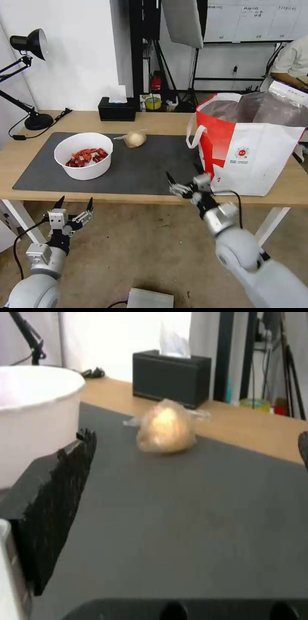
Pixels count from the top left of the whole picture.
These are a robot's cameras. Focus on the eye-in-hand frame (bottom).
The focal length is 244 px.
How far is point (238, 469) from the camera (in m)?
0.424
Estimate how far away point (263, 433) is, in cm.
56.4
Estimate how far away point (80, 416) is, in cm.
57.5
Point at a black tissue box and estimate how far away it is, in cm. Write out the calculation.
Position in the image: (171, 377)
Edges: (132, 373), (209, 384)
Apparent size = sqrt((209 - 132)**2 + (384 - 373)**2) = 78 px
True size ~ 22.7 cm
Distance = focal length * true size / apparent size = 244 * 22.7 / 78 = 71.0 cm
